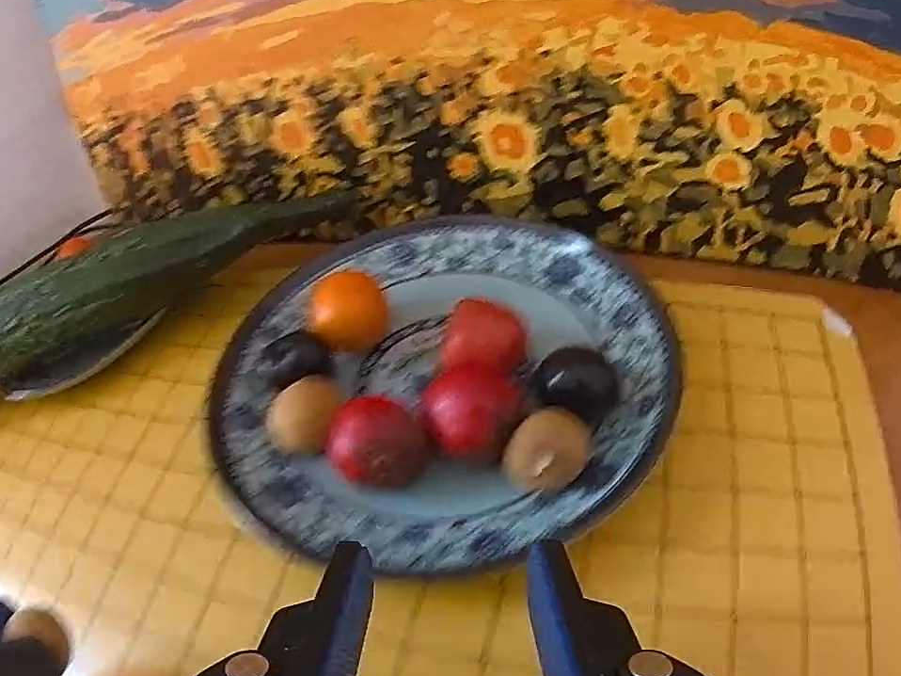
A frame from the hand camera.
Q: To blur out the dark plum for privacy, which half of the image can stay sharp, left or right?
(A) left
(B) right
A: (B)
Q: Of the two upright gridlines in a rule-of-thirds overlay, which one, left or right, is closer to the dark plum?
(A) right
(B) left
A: (B)
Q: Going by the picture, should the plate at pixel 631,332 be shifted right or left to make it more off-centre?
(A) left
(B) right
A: (B)
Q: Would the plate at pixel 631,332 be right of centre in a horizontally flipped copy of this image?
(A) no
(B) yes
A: (A)
